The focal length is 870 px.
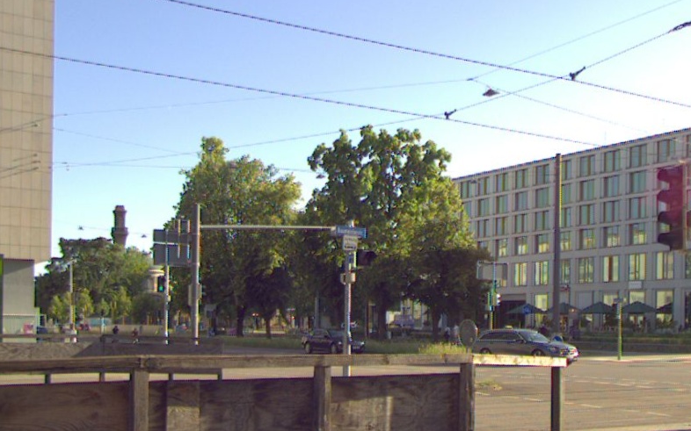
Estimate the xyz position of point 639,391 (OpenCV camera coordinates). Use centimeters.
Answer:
(613, 355, 1803)

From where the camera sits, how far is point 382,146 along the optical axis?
222 feet

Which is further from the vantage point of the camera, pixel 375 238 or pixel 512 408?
pixel 375 238

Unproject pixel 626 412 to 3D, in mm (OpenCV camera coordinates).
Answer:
(4508, 3055, 13830)

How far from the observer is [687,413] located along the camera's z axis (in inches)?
533

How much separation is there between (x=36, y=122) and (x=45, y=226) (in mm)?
4528

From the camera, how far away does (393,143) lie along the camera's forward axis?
6806cm

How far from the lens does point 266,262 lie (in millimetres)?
79511

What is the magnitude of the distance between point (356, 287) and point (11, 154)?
122 feet

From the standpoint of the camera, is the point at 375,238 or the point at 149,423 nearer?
the point at 149,423

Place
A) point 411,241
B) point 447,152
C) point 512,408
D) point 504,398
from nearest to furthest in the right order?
point 512,408, point 504,398, point 411,241, point 447,152

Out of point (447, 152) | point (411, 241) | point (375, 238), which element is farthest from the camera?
point (447, 152)

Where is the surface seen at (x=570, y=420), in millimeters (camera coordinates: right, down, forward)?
(3264, 2878, 12436)

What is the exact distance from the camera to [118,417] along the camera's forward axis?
18.3ft

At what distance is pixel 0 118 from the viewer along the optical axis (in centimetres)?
3832

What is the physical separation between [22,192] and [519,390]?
27753mm

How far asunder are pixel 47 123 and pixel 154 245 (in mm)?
9219

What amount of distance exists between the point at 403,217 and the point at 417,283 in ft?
15.2

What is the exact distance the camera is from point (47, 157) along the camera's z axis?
129ft

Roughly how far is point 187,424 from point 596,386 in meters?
15.1

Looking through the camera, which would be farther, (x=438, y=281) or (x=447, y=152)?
(x=447, y=152)

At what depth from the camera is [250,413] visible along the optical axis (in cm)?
605

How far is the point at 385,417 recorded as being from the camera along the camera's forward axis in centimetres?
672
